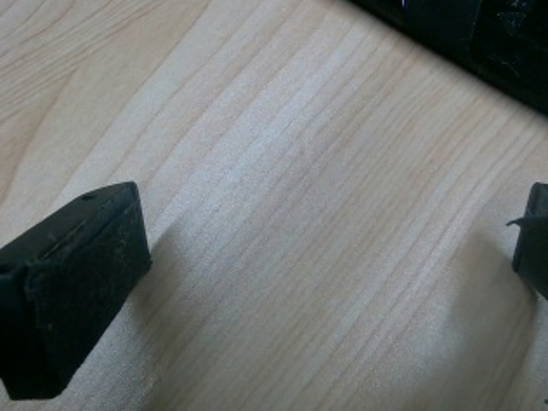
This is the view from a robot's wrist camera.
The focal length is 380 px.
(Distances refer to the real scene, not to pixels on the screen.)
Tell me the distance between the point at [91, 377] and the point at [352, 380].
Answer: 2.4 inches
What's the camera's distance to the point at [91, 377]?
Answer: 3.5 inches
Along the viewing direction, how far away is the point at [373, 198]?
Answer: 4.0 inches
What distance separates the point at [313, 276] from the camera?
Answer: 3.7 inches
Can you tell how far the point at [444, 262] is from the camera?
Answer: 3.7 inches
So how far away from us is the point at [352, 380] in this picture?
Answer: 3.4 inches
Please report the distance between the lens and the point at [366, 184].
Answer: 4.1 inches
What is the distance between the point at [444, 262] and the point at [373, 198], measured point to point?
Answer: 1.0 inches
